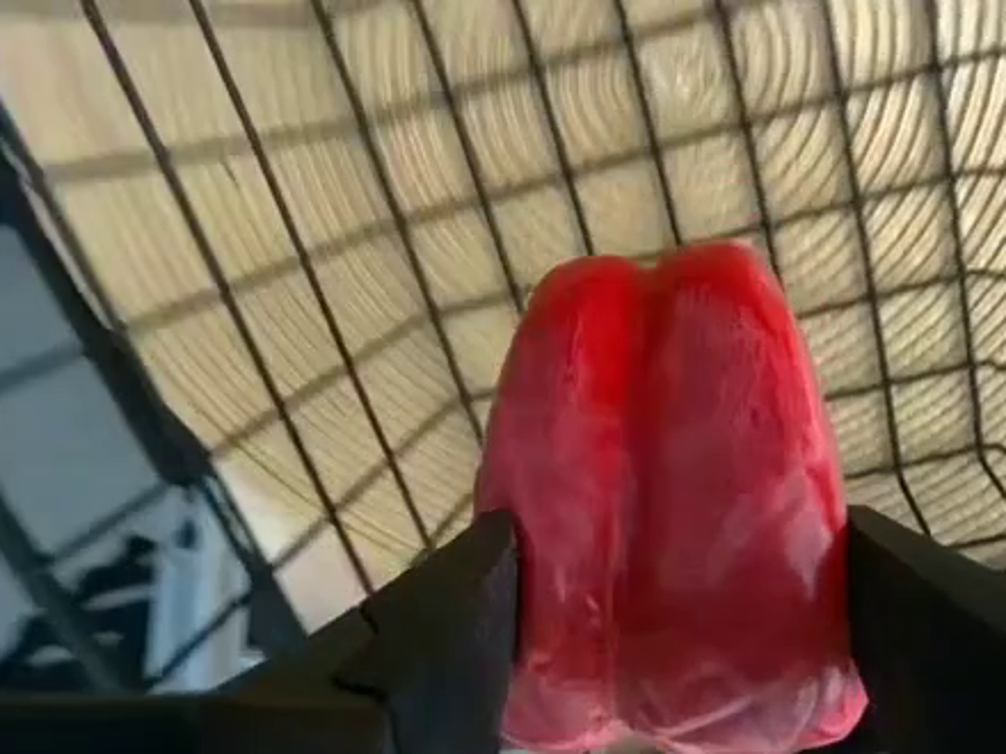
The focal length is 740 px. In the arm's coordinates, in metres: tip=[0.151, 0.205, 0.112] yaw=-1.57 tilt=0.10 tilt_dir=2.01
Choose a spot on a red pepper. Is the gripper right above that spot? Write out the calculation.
Red pepper: at (659, 494)
Going straight down, the gripper lands at: (686, 537)
Error right in the picture ~ -0.004 m
Error up in the picture ~ 0.011 m
Picture right, in the arm's axes = (cos(yaw), sin(yaw)) = (cos(-1.57), sin(-1.57)) = (0.001, -1.000)
Picture up, in the arm's axes = (-sin(yaw), cos(yaw)) = (1.000, 0.001)
Move = error right * picture right + error up * picture up = -0.004 * (0.001, -1.000) + 0.011 * (1.000, 0.001) = (0.011, 0.004) m
Goal = tip + move = (0.151, 0.205) + (0.011, 0.004) = (0.162, 0.209) m
Distance to move = sqrt(0.011**2 + 0.004**2) = 0.012 m
Lined up (within 0.02 m)? 0.012 < 0.02, so yes
